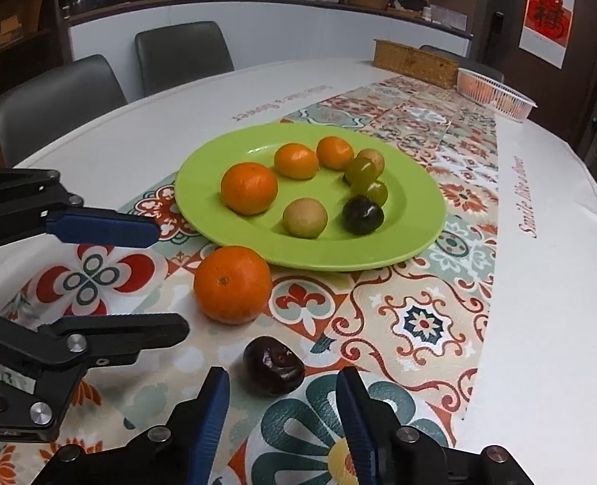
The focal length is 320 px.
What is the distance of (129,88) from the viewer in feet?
2.822

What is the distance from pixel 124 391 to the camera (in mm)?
127

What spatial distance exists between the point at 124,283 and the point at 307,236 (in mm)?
122

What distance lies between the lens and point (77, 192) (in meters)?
0.258

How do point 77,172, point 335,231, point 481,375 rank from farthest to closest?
point 77,172 → point 335,231 → point 481,375

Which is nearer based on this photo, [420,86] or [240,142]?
[240,142]

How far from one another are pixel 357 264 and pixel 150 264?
131 mm

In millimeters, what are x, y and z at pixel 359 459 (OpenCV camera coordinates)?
(18, 60, 72)

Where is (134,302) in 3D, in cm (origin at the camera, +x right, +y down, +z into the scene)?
(-9.8, 3.3, 16.8)

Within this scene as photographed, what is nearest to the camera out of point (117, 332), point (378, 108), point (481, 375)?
point (117, 332)

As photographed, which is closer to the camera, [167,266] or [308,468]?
[308,468]

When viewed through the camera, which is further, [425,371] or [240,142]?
[240,142]

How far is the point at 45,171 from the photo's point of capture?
124mm

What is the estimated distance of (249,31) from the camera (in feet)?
3.921

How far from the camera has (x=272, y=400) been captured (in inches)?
5.21

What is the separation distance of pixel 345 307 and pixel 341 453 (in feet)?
0.269

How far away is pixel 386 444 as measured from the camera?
0.068 metres

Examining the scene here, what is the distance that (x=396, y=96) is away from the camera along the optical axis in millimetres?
575

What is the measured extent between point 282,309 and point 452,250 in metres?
0.142

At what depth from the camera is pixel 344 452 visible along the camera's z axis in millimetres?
116

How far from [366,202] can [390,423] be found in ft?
0.503

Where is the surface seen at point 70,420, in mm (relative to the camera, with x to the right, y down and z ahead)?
(-115, 85, 108)

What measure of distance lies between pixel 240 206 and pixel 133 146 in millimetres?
219
